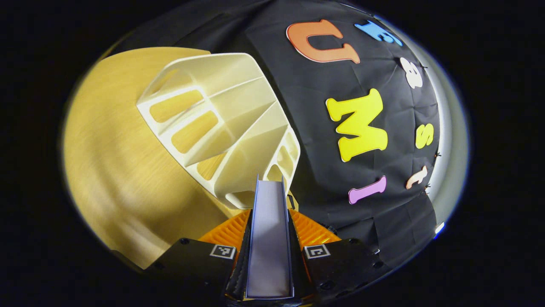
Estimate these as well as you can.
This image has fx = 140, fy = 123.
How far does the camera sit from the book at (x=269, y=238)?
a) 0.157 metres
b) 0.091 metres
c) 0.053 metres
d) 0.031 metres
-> b)
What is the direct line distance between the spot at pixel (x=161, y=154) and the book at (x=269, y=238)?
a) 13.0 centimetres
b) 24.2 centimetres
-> b)
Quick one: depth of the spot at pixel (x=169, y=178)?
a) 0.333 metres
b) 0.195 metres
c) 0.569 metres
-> b)
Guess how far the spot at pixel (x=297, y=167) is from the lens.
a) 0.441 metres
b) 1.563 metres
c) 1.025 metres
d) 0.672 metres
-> d)
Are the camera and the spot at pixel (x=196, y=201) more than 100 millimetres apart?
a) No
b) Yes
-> b)
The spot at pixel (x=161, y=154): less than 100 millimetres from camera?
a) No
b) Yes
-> a)
